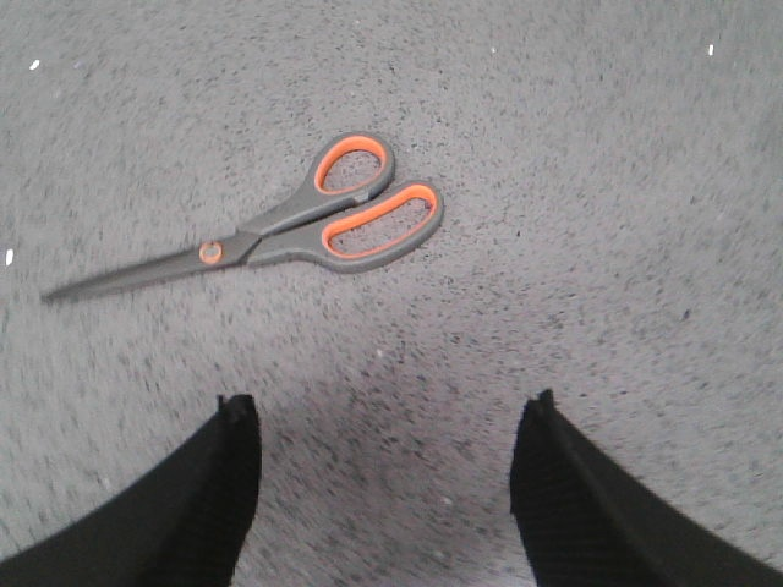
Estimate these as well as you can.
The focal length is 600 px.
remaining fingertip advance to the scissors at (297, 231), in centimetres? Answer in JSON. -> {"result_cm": 19.8}
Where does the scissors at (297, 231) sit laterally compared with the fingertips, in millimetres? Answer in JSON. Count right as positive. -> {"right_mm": -45}
